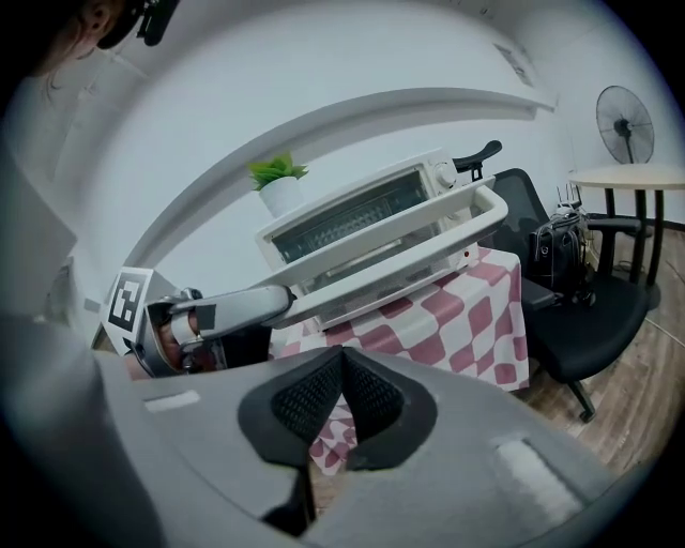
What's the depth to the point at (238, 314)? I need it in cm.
10.7
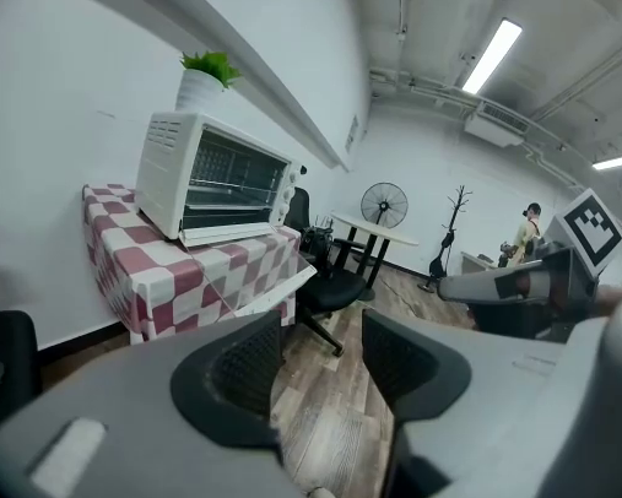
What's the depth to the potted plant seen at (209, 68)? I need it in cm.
26.5
